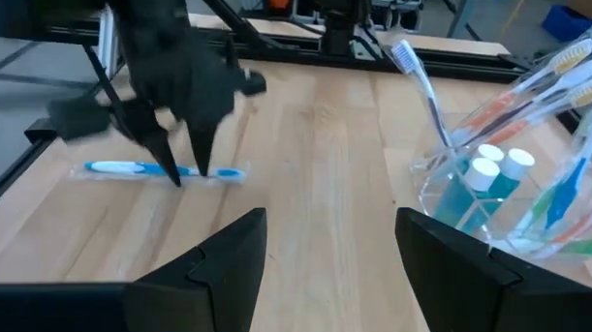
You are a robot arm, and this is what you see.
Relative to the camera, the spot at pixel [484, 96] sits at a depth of five hundred thirty-one millimetres.
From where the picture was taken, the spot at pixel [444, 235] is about eighty-one millimetres away.
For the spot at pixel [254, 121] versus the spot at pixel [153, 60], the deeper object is the spot at pixel [254, 121].
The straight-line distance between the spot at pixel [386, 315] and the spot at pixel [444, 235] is two hundred twenty-one millimetres.
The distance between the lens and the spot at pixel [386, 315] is two hundred sixty-eight millimetres.
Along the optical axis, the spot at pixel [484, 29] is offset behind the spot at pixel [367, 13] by two thousand three hundred forty-five millimetres.
